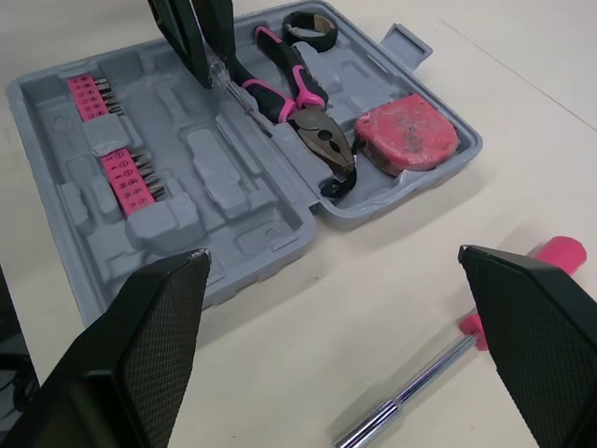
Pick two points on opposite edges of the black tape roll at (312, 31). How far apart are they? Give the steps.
Physical span ~ 4.4 cm
Endpoints: (283, 24), (337, 37)
Span in pixels = sqrt((337 - 283)**2 + (37 - 24)**2) = 56 px
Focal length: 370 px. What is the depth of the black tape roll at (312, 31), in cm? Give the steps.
Distance from the camera = focal length * physical span / span in pixels = 370 * 4.4 / 56 = 29.1 cm
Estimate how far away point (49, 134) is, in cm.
23.0
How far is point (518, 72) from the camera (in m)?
0.31
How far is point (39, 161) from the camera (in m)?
0.21
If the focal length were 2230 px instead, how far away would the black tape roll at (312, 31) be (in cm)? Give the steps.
Distance from the camera = focal length * physical span / span in pixels = 2230 * 4.4 / 56 = 175.2 cm
